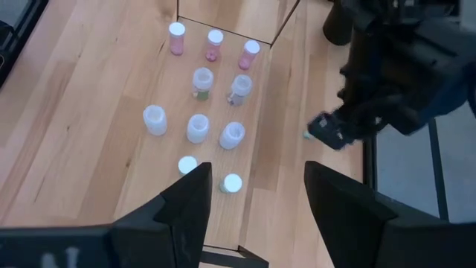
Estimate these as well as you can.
Prompt: Estimate depth: the pink bottle seen at column 251, row 45. Tell me briefly.
Response: Roughly 43.1 cm.

Prompt: The pink bottle seen at column 251, row 45 - up or down from the gripper axis in the wrist image? Tell me briefly.
Response: Up, as the camera sees it.

